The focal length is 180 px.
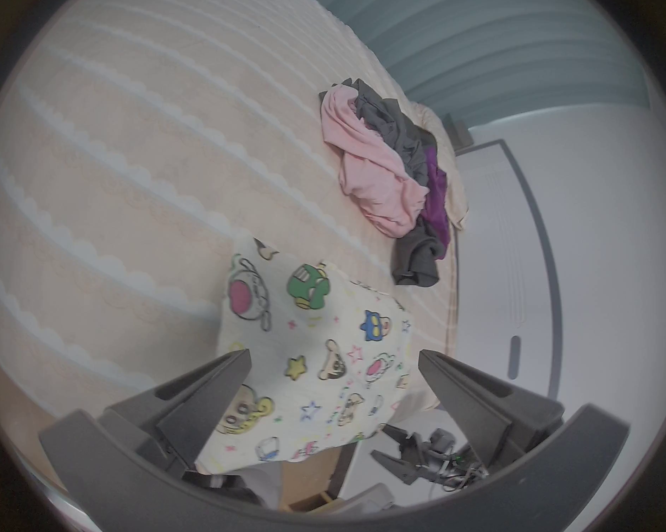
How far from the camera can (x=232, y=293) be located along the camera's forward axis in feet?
0.45

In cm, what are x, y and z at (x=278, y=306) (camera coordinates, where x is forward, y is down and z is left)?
(16.0, 3.6, 4.9)

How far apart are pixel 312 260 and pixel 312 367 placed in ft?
0.39

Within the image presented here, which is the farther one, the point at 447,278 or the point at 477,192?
the point at 477,192

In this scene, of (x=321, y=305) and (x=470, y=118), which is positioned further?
(x=470, y=118)

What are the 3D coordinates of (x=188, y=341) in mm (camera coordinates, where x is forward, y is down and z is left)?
(122, 63, 120)

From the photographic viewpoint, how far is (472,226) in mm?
765

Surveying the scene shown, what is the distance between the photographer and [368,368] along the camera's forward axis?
8.82 inches

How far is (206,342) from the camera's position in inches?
5.19

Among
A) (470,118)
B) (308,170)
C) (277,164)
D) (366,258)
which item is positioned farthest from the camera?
(470,118)

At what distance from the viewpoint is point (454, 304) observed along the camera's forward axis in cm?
68.1

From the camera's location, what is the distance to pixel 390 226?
0.32 meters

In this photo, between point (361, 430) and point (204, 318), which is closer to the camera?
point (204, 318)

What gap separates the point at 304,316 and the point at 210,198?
0.470 feet

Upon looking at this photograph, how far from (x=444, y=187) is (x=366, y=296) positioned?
37.6 cm

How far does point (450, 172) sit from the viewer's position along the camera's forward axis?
63.1 cm

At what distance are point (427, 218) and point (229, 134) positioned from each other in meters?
0.39

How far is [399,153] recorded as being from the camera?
0.31 metres

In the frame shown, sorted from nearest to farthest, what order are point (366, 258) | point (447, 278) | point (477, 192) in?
point (366, 258)
point (447, 278)
point (477, 192)

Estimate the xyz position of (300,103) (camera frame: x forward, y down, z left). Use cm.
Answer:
(22.7, -25.3, 5.0)

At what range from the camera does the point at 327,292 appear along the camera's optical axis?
199 mm

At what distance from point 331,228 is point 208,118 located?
7.88 inches

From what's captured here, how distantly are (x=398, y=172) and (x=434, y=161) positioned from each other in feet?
0.66
